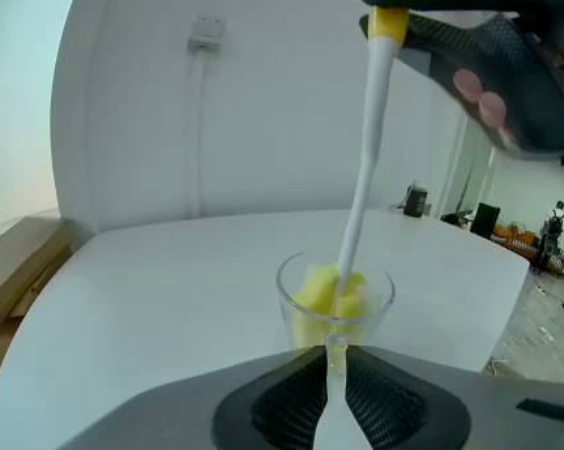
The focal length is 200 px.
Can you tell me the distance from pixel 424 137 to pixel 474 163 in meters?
2.506

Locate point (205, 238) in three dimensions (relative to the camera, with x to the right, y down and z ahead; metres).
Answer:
(-0.161, 0.025, 0.420)

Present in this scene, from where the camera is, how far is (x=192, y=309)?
0.220 m

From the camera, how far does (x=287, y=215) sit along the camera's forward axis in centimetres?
58.1

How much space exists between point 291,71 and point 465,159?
2.757 metres

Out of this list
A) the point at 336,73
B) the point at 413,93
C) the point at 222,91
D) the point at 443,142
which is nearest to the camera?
the point at 222,91

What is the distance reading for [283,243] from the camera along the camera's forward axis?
15.78 inches

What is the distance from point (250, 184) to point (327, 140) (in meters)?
0.306

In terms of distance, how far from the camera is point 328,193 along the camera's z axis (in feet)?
2.421

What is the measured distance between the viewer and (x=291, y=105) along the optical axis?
568 millimetres

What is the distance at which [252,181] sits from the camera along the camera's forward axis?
60.2 centimetres

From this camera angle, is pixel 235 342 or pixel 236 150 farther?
pixel 236 150

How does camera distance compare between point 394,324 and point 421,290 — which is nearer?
point 394,324

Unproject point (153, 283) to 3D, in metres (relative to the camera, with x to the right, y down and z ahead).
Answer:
(-0.189, 0.078, 0.266)

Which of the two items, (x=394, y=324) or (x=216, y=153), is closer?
(x=394, y=324)

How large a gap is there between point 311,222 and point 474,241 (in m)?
0.542

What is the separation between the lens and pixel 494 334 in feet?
0.447

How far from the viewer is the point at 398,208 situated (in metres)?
0.781

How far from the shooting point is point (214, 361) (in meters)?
0.156

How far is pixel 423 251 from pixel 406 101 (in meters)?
0.828

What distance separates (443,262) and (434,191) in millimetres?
1307

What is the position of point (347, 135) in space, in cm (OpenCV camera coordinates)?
(23.2, -34.4, 68.7)

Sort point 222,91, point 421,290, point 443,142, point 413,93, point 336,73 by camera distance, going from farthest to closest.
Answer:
1. point 443,142
2. point 413,93
3. point 336,73
4. point 222,91
5. point 421,290
